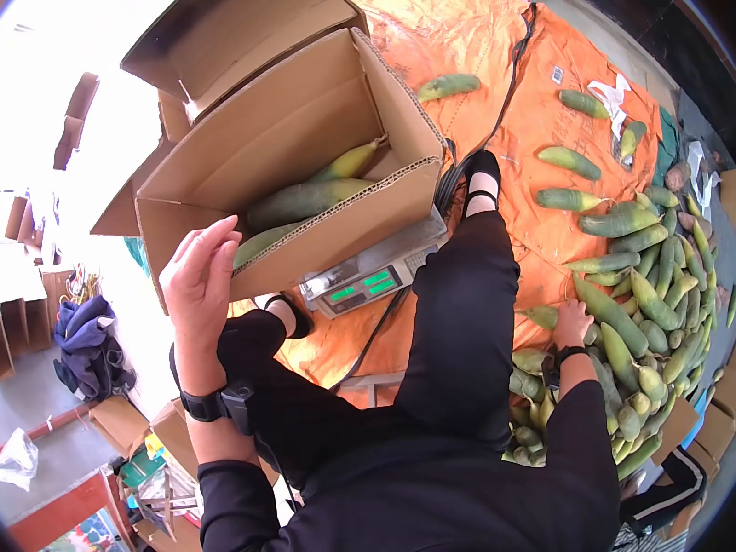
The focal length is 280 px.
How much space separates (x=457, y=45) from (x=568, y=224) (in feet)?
2.00

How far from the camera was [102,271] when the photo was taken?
0.98 meters

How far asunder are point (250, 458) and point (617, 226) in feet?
3.03

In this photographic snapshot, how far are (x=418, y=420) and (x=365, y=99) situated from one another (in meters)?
0.47

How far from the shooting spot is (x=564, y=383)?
13.96 inches

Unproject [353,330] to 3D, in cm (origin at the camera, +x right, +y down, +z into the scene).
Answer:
(-3.6, 13.7, 70.0)

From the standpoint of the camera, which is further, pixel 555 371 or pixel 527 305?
pixel 527 305

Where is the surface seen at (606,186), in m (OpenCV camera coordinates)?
(0.708, -0.261, 0.581)

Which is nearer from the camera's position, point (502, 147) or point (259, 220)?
point (259, 220)

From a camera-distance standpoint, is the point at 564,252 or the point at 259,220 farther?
the point at 564,252

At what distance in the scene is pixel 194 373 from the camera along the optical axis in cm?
22.6

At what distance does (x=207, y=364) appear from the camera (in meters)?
0.23

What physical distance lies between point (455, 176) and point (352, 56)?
438 mm

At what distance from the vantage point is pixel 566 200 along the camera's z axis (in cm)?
57.2

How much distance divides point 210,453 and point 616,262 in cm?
92.0

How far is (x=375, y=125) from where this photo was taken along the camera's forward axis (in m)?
0.46

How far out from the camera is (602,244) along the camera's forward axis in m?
0.60

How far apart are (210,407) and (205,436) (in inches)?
1.73

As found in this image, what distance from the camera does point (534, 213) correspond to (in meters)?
0.62

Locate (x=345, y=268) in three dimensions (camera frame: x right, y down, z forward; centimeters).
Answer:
(-4.7, -1.7, 59.8)

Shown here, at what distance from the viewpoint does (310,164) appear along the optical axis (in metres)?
0.47
